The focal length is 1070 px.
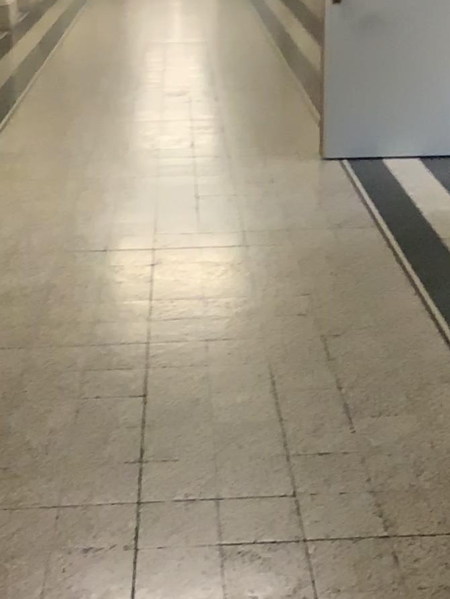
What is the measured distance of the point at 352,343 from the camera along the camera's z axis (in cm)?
360

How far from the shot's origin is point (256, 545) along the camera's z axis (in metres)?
2.54

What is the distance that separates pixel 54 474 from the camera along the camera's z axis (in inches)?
112

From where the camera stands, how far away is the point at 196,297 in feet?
13.2

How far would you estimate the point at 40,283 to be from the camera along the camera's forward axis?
4.18 metres

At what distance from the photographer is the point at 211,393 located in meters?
3.28

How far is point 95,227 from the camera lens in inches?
188

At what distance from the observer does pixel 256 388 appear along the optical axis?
10.8ft
